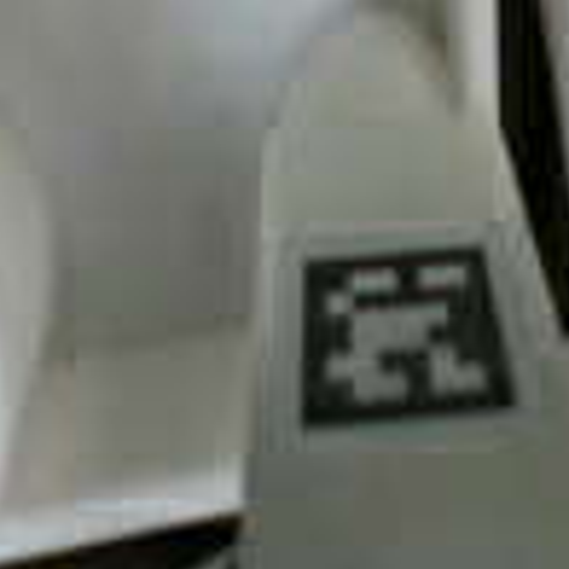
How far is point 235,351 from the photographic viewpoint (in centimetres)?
15.6

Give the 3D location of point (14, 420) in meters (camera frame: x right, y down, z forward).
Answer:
(-0.040, 0.011, 0.144)

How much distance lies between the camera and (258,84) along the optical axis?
14.8cm

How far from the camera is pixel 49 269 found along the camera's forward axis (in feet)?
0.505

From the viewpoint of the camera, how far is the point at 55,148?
152 millimetres

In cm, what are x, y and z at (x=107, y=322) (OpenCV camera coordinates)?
(-3.0, 0.3, 15.9)

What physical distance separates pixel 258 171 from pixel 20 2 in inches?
1.57

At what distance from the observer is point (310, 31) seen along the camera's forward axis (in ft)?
0.477

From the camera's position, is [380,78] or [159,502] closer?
[380,78]

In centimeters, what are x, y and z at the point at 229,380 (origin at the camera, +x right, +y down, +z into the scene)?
(-0.9, 0.9, 15.3)

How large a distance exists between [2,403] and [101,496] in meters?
0.017

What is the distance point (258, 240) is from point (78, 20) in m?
0.035

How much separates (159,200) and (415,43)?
0.045 meters

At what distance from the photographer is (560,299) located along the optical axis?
0.517ft

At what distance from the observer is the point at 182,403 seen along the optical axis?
0.503 ft

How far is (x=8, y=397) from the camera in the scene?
141 mm

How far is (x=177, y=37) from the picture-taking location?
146 mm

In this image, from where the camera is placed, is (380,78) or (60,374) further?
(60,374)
